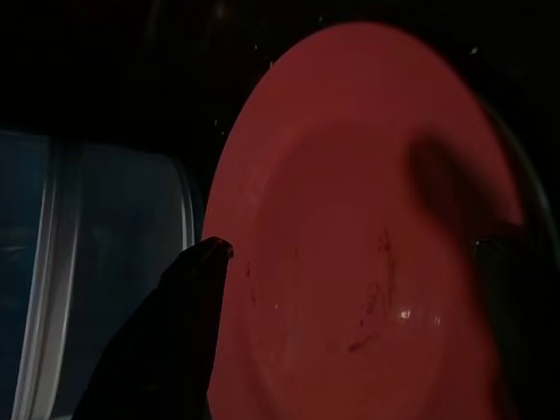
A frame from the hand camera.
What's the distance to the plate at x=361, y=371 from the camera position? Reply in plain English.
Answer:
The camera is 17.5 cm from the plate at x=361, y=371.
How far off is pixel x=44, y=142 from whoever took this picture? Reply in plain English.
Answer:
Close to 33.7 cm.
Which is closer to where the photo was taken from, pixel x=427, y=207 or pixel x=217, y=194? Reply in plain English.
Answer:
Pixel x=427, y=207, I think.
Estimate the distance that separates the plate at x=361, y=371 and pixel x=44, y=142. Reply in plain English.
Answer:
Looks like 27.8 cm.
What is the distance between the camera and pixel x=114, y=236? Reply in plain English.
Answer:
It's roughly 34.1 cm from the lens.
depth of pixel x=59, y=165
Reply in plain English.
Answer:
33.2 cm, roughly.
